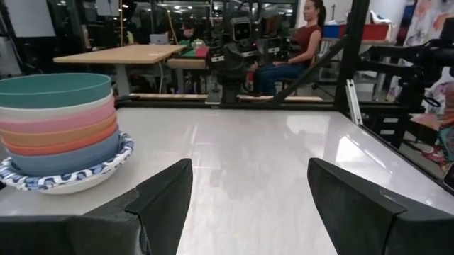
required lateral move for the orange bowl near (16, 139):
left
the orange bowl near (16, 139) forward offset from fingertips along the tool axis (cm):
18.4
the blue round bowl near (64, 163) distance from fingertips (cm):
33.0
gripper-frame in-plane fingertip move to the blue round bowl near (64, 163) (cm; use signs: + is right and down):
[-24.8, 10.2]
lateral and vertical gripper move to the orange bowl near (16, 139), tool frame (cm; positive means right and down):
[-29.6, 6.1]
